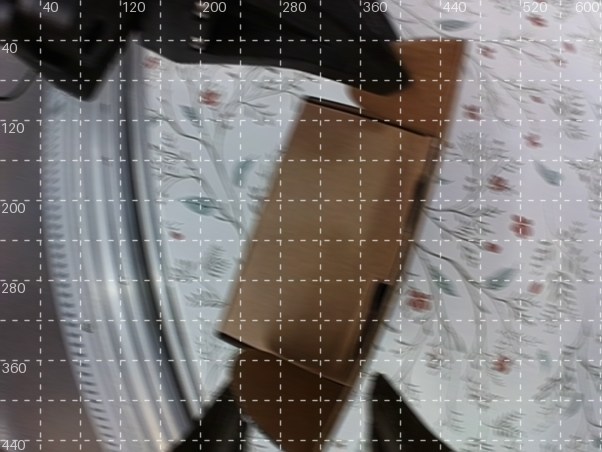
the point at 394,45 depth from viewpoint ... 7.8 centimetres
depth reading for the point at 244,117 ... 24.6 centimetres
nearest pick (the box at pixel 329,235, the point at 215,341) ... the box at pixel 329,235
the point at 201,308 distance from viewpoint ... 24.4 centimetres
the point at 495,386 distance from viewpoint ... 19.4 centimetres
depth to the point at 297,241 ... 12.5 centimetres
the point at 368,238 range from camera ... 12.0 centimetres
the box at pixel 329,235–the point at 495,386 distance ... 19.5 centimetres
